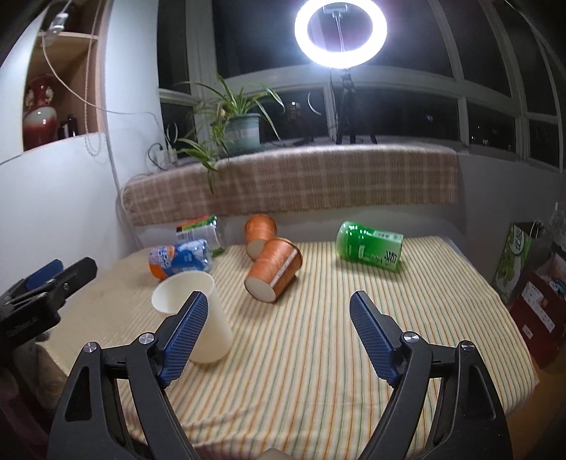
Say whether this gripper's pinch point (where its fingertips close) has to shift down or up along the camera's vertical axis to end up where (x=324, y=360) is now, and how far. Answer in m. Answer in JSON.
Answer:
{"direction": "down", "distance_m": 0.105}

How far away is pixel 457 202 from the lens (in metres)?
0.41

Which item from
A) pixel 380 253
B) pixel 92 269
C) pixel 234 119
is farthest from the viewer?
pixel 234 119

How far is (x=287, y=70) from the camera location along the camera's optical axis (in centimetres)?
93.5

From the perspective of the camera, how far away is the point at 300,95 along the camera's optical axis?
1027mm

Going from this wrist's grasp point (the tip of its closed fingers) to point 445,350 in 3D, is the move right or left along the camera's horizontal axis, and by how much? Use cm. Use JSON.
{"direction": "right", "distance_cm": 6.6}

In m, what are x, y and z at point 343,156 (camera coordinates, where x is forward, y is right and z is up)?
(0.419, 0.135, 0.165)

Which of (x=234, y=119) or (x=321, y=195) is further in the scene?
(x=234, y=119)

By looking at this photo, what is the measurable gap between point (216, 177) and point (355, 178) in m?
0.31

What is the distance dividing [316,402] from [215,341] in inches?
4.99

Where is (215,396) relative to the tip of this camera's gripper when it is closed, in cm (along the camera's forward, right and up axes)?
(5.1, -6.9, -13.7)

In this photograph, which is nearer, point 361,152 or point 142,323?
point 142,323

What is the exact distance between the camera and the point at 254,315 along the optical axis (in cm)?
29.5

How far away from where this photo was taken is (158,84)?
650mm

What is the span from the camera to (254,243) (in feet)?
1.34

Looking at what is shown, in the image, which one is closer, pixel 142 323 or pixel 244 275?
pixel 142 323

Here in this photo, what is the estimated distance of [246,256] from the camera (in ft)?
1.48

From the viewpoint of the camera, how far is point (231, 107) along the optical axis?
53.6 cm

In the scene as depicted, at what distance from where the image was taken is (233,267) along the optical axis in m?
0.42

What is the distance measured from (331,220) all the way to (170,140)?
2.565 ft

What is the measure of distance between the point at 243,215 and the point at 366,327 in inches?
17.99

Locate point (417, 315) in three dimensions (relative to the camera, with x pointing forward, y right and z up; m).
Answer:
(0.239, 0.189, -0.109)

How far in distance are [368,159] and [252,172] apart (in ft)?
0.84

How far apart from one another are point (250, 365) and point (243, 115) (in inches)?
22.48

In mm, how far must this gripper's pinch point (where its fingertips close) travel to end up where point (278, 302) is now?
198

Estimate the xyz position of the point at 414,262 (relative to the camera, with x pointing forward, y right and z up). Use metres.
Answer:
(0.345, 0.251, -0.051)

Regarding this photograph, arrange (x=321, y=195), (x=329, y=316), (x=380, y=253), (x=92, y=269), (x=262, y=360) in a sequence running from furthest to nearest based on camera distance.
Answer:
(x=321, y=195)
(x=380, y=253)
(x=329, y=316)
(x=262, y=360)
(x=92, y=269)
